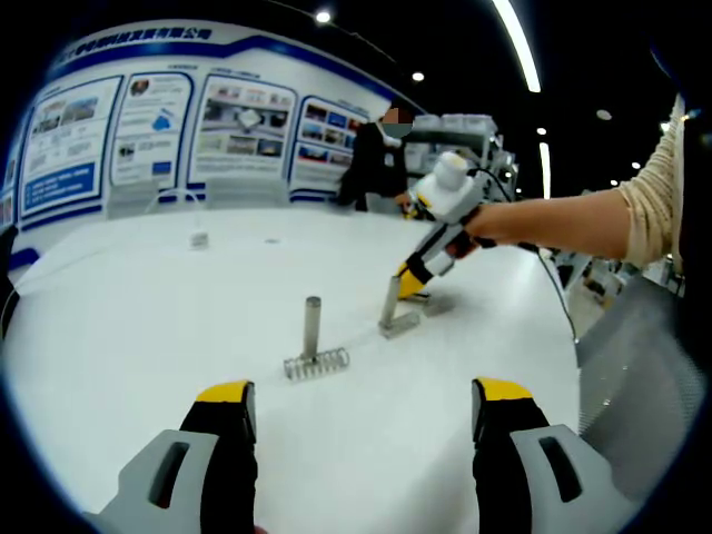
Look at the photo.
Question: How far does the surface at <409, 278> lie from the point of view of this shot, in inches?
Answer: 11.8 inches

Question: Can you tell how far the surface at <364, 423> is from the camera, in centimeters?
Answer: 13.6 centimeters

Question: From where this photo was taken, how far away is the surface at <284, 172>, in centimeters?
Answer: 206.4 centimeters

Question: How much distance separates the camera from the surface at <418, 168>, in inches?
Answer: 102.1 inches

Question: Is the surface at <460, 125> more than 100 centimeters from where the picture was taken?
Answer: Yes

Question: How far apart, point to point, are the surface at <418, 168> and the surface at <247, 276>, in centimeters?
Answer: 275.5 centimeters

